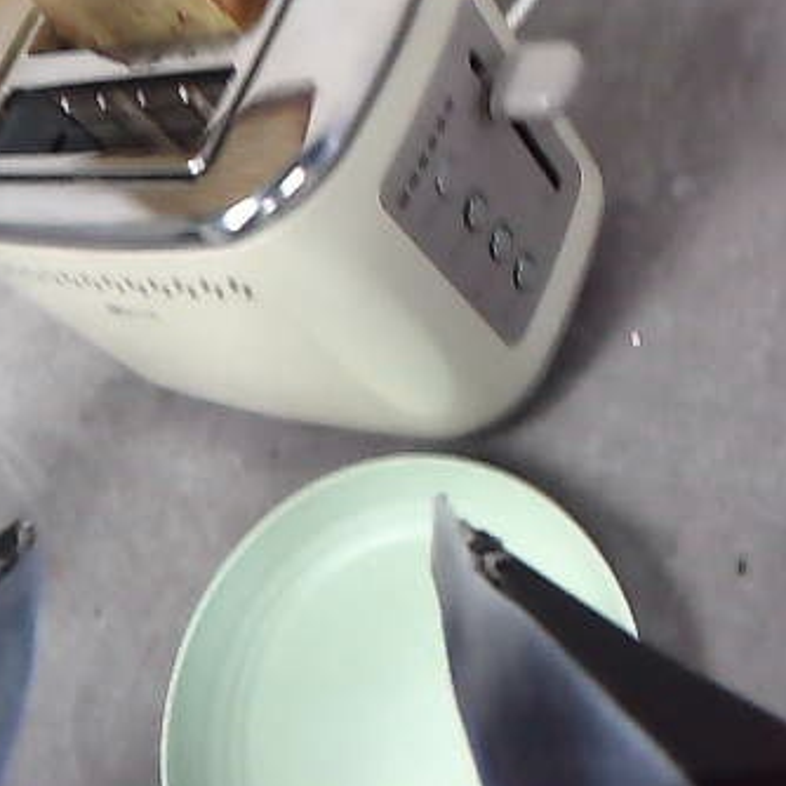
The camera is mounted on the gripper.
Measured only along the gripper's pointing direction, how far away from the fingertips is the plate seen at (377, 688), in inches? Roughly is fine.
9 in

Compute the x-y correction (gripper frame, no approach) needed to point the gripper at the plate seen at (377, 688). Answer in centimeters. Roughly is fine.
5 cm right, then 20 cm down

